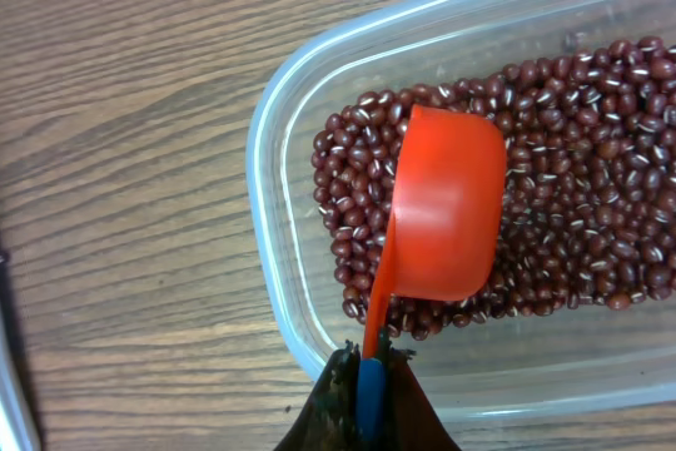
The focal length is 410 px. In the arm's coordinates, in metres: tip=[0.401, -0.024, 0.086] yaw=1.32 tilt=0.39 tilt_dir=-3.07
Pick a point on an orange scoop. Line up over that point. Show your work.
Orange scoop: pixel (437, 258)
Where the gripper would land: (398, 311)
Offset right in the image ≈ 0.013 m
Offset up in the image ≈ 0.025 m
Image right, in the arm's axes = (cos(yaw), sin(yaw)) = (cos(1.32), sin(1.32)) = (0.248, 0.969)
Image up, in the arm's axes = (-sin(yaw), cos(yaw)) = (-0.969, 0.248)
Move = offset right * image right + offset up * image up = 0.013 * (0.248, 0.969) + 0.025 * (-0.969, 0.248) = (-0.021, 0.019) m
Goal = tip + move = (0.401, -0.024) + (-0.021, 0.019) = (0.380, -0.005) m
Distance to move = sqrt((-0.021)^2 + 0.019^2) = 0.028 m
Already lined up (within 0.02 m)? 0.028 >= 0.02, so no
